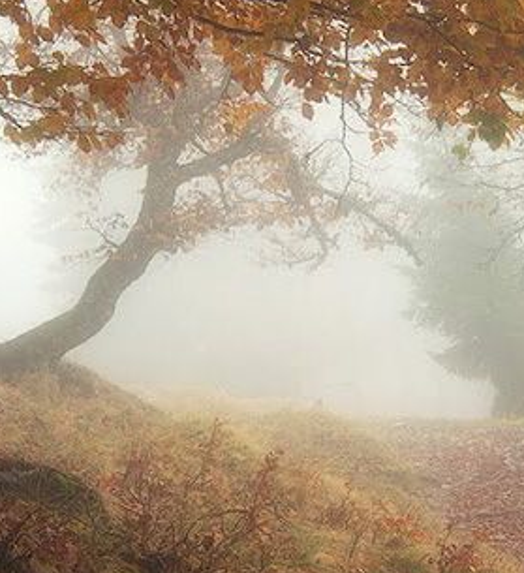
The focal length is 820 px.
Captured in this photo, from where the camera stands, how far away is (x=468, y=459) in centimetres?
1438

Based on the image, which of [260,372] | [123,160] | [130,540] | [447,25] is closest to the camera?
[447,25]

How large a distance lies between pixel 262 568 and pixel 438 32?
402cm

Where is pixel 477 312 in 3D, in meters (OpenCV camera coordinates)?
(6.23, 0.73, 23.49)

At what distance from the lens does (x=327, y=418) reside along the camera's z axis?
17.3 m

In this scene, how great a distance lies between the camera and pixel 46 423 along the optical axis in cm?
1080

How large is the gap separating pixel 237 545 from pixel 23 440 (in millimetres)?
3901

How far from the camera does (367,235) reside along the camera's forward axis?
1866 centimetres

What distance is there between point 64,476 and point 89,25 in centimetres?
351

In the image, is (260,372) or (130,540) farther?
(260,372)

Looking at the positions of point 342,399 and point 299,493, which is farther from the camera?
point 342,399

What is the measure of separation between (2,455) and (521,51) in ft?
16.6

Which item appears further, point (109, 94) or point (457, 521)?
point (457, 521)

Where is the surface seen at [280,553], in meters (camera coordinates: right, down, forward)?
(0.16, 2.09, 6.64)

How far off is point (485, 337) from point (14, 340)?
14.2 m

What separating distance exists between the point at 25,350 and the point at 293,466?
19.5 feet

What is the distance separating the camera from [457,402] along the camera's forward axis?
47729mm

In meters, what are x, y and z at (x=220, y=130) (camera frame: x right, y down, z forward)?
(-0.73, -2.79, 14.52)

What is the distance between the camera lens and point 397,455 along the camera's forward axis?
14.2 meters

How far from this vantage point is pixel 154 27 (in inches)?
196

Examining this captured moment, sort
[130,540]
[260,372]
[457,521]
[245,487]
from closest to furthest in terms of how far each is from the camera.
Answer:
1. [130,540]
2. [245,487]
3. [457,521]
4. [260,372]

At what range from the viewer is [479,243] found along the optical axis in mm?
24574

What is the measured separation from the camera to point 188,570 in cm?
549
